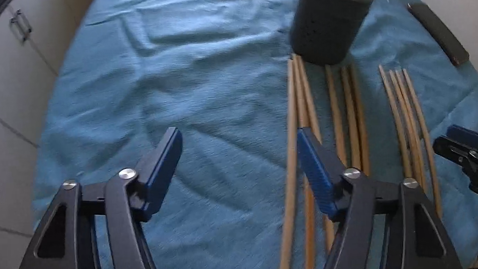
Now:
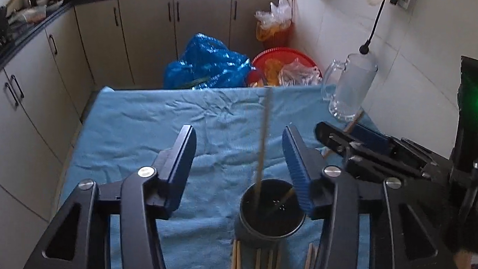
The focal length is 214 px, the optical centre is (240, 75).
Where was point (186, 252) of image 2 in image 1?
[228, 78]
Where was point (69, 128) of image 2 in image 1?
hidden
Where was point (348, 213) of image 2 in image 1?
on the gripper
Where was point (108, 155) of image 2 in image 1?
[124, 5]
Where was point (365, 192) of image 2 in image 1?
on the gripper
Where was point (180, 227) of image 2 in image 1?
[218, 48]
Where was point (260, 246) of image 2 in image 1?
[331, 54]
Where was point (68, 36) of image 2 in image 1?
out of view
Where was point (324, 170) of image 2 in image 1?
on the gripper
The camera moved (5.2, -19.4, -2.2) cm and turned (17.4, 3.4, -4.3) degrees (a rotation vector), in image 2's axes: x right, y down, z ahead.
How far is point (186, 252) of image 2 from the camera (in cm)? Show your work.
In image 1: (228, 78)
Lens distortion: too large to triangulate
Depth by eye ≈ 22.6 cm
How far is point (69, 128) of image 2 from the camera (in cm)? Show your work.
In image 1: hidden, so can't triangulate
Depth by eye ≈ 102.3 cm
